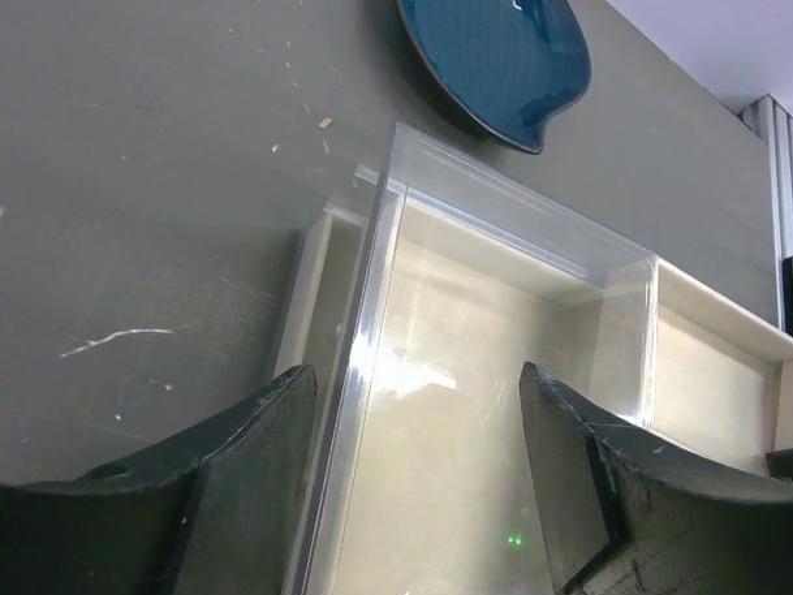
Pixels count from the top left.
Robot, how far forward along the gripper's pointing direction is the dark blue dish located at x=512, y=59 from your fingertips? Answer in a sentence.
Looking down the gripper's axis, the fingertips are behind the dark blue dish by 28.8 centimetres.
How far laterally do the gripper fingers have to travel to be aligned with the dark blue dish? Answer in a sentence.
The sideways correction needed to align the end effector with the dark blue dish is 6.7 centimetres right.
